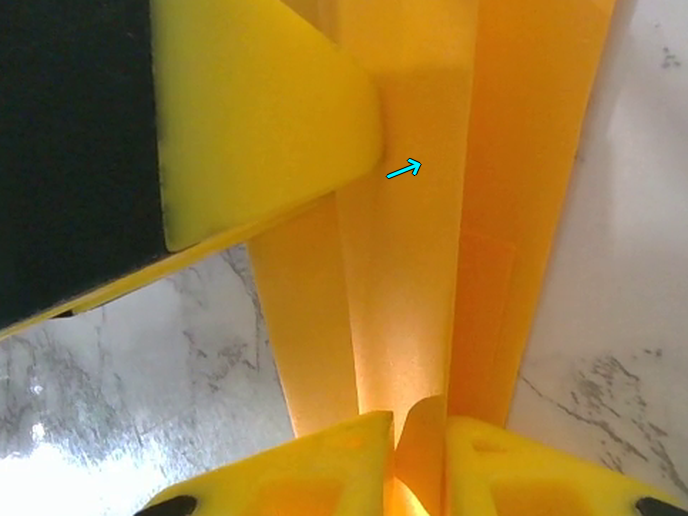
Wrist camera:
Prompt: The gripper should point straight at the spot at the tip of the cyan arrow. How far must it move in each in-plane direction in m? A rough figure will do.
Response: left 0.00, up 0.04

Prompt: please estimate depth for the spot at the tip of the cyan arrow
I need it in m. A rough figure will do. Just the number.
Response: 0.09

